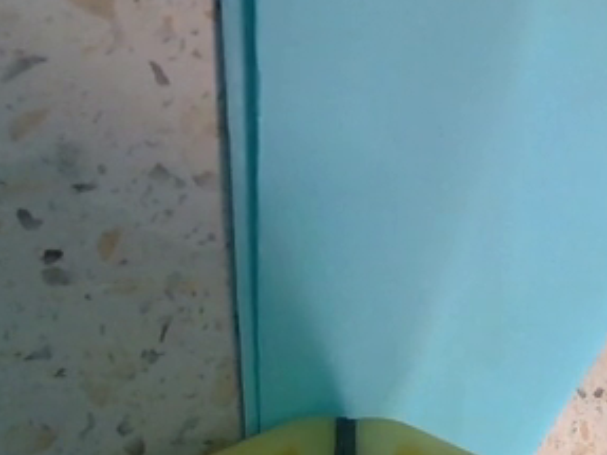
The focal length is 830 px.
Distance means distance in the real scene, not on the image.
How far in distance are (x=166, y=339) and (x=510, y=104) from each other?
0.05 meters

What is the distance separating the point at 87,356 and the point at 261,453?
1.9cm

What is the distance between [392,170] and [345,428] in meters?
0.03

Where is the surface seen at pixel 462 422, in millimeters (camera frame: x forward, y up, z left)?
(106, -24, -20)

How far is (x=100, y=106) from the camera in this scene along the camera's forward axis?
0.241 feet

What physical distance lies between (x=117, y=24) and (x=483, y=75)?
42 mm

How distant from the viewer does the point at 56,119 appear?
0.236ft

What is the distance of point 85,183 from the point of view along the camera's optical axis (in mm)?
75

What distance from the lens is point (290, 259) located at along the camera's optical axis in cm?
8.6

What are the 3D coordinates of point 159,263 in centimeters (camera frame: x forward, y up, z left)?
(8.0, -0.3, 1.4)

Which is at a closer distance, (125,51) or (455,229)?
(125,51)

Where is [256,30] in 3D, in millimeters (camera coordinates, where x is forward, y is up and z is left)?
(78, 19, 4)

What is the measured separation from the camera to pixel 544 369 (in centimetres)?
11.1

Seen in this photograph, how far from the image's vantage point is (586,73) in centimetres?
10.1

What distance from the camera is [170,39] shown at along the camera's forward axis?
2.95 inches

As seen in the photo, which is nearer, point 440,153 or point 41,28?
point 41,28

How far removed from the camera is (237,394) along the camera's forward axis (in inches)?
3.50

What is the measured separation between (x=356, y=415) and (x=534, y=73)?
0.04m

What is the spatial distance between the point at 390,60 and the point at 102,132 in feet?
0.10

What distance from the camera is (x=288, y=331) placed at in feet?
0.29

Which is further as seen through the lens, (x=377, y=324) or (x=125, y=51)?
(x=377, y=324)
